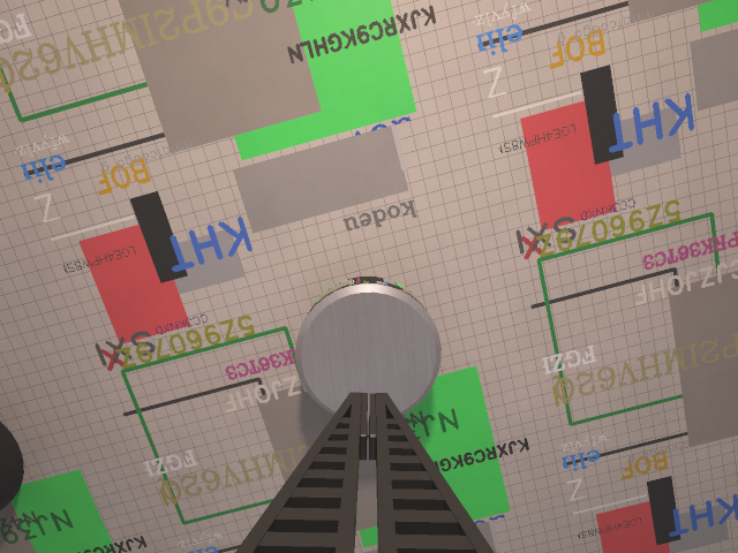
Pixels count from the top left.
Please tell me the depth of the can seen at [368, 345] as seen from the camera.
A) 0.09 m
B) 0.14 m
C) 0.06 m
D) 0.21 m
D) 0.21 m
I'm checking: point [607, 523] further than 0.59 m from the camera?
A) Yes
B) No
B) No
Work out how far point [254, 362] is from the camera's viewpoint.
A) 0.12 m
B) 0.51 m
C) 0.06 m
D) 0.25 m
D) 0.25 m
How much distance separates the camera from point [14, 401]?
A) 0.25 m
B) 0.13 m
A) 0.25 m
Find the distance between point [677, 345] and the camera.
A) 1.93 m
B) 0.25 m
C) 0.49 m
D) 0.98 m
B) 0.25 m
